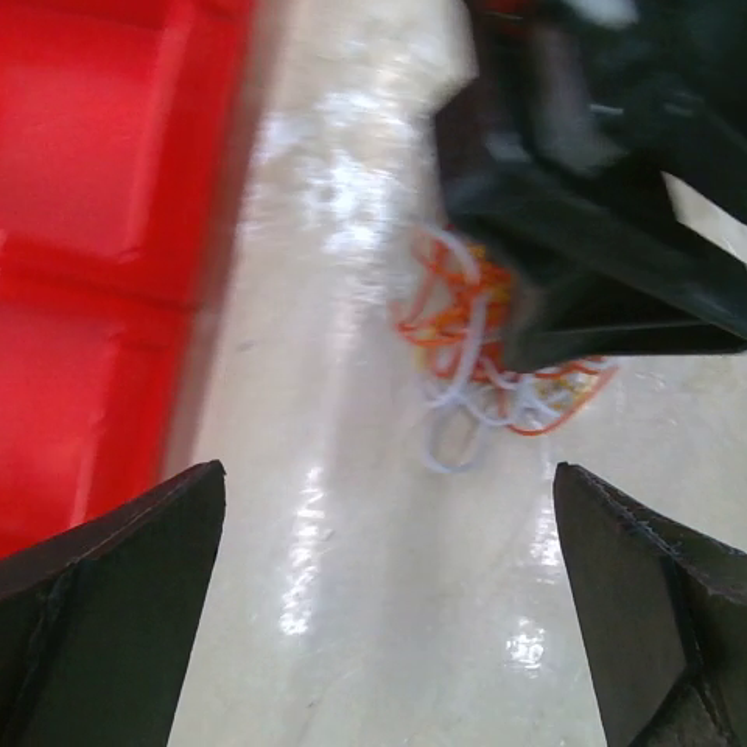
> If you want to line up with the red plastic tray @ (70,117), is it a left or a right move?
left
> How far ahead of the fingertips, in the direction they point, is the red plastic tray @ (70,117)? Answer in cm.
17.0
